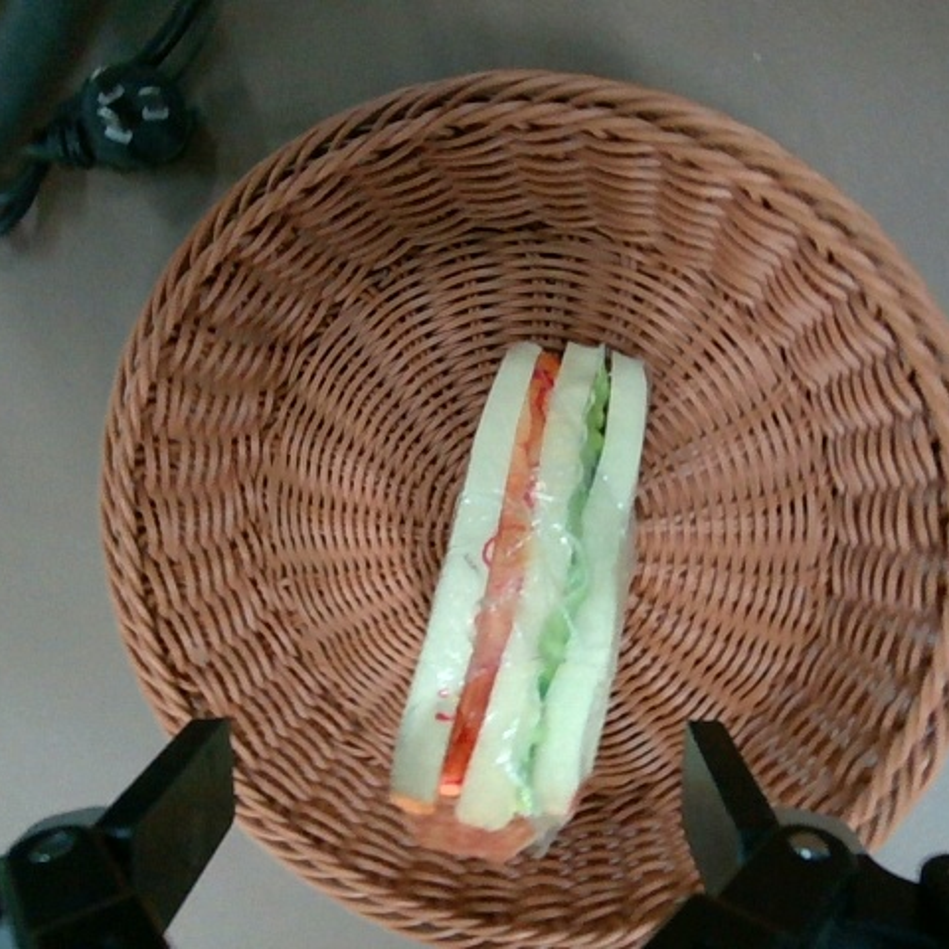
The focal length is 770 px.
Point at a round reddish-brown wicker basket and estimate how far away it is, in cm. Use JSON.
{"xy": [279, 396], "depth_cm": 30.0}
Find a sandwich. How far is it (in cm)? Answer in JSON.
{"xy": [526, 594], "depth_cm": 20.3}
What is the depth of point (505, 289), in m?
0.275
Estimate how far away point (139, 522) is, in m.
0.276
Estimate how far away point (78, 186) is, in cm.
31.3
